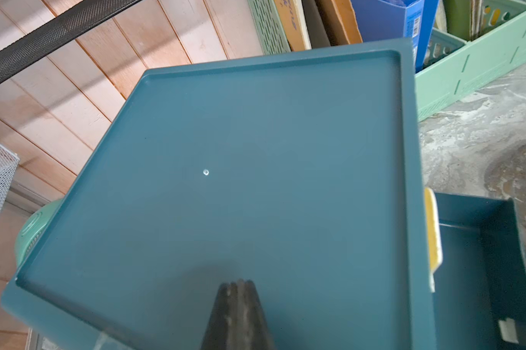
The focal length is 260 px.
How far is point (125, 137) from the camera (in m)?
0.188
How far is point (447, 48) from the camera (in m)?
0.314
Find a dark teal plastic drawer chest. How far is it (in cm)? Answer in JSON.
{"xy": [233, 169], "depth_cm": 13.8}
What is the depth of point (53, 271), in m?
0.142
